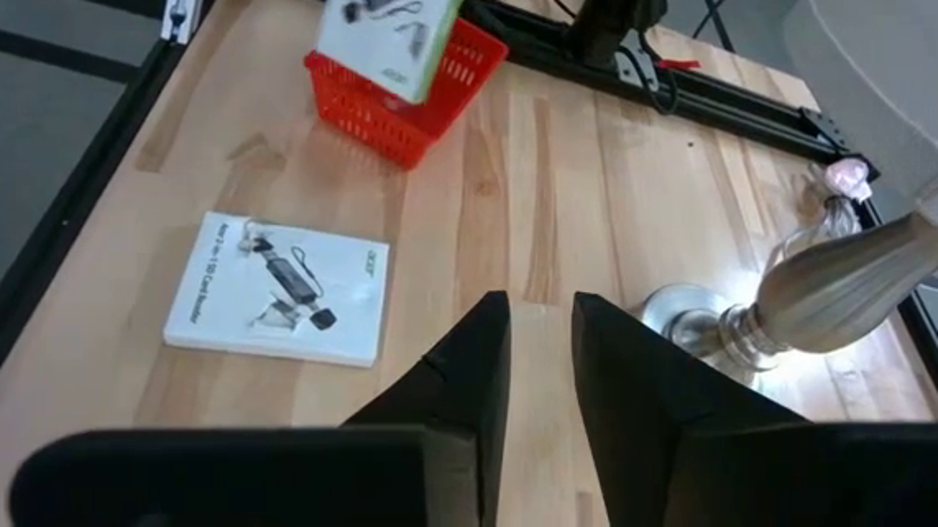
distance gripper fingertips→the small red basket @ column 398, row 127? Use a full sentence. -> The distance from the fingertips to the small red basket @ column 398, row 127 is 32.0 centimeters.
